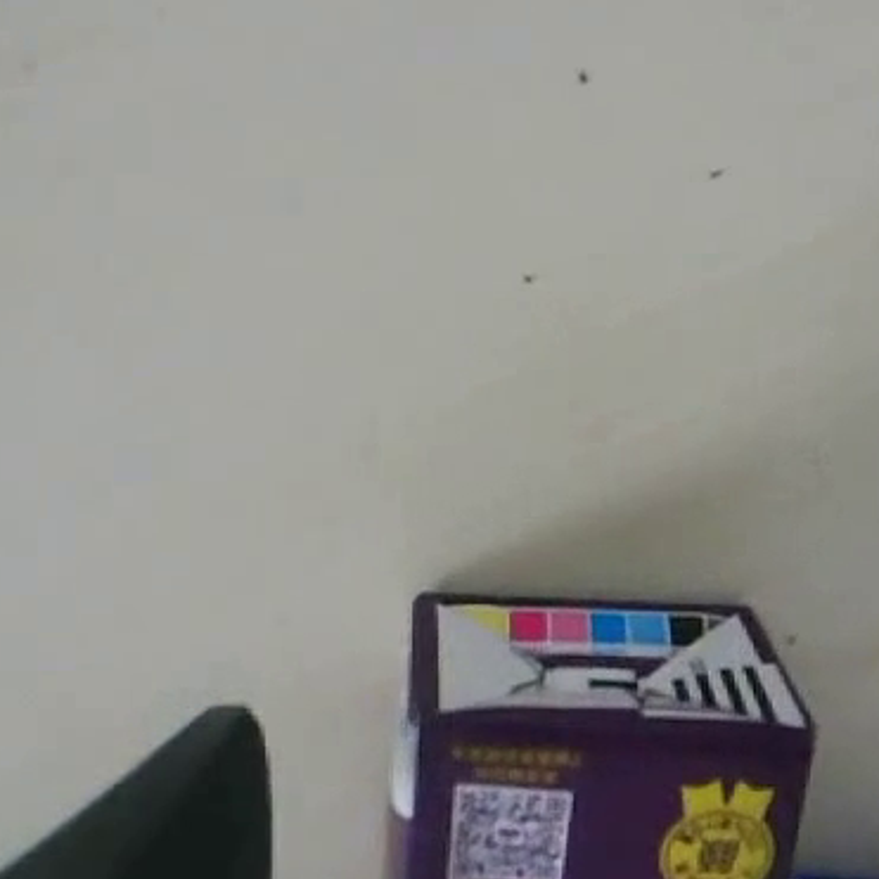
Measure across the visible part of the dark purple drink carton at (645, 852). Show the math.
Real span ≈ 4.9 cm
Opposite edges: (389, 833), (793, 864)
Apparent span = sqrt((793 - 389)^2 + (864 - 833)^2) = 405 px
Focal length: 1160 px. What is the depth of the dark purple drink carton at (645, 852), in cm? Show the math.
Depth = focal length * real span / apparent span = 1160 * 4.9 / 405 = 14.0 cm
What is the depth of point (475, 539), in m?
0.16
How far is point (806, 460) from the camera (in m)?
0.16
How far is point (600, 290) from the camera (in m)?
0.15
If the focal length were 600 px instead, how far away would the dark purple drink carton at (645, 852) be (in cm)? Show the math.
Depth = focal length * real span / apparent span = 600 * 4.9 / 405 = 7.3 cm
